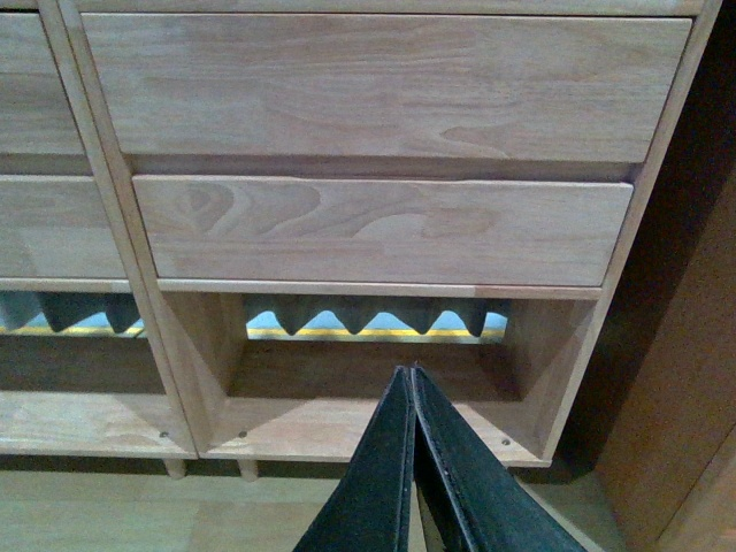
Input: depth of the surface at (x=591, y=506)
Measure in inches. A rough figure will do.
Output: The camera is 31 inches from the surface at (x=591, y=506).
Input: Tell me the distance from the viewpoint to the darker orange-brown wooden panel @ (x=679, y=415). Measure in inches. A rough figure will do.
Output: I'd estimate 24 inches.
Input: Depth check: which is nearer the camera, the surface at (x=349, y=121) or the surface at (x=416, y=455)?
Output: The nearer one is the surface at (x=416, y=455).
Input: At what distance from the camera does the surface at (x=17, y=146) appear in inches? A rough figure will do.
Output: About 19 inches.
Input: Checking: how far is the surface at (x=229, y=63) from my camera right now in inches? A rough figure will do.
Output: It's roughly 17 inches from the lens.
